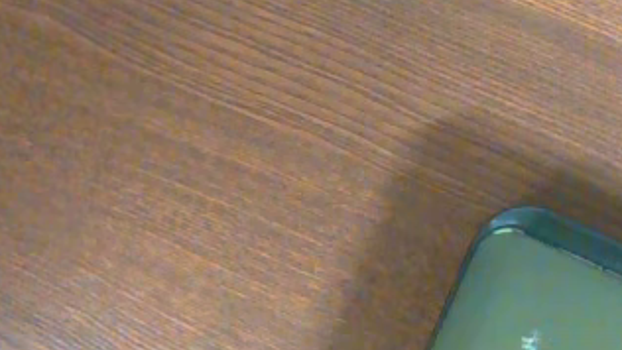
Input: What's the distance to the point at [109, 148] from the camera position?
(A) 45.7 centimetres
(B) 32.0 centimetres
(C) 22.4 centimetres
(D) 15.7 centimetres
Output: (B) 32.0 centimetres
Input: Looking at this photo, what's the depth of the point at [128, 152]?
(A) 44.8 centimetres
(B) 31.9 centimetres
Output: (B) 31.9 centimetres
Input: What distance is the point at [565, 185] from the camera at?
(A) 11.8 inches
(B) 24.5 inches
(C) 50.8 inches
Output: (A) 11.8 inches
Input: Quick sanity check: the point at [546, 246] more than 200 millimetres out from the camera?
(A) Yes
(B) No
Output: (A) Yes
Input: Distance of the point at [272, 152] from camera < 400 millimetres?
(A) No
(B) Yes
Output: (B) Yes
